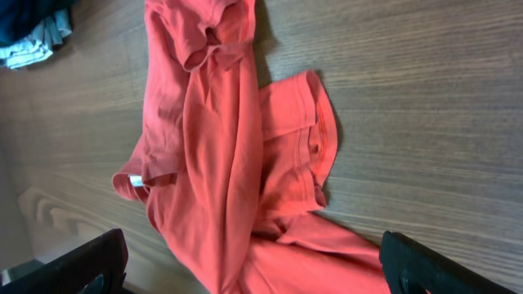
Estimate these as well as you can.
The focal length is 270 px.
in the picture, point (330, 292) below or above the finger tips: below
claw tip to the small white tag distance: 0.301 m
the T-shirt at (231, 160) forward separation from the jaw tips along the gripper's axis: 0.165 m
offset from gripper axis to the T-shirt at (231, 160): left by 0.028 m and down by 0.052 m
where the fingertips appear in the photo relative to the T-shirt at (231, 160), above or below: below
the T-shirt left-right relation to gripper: left
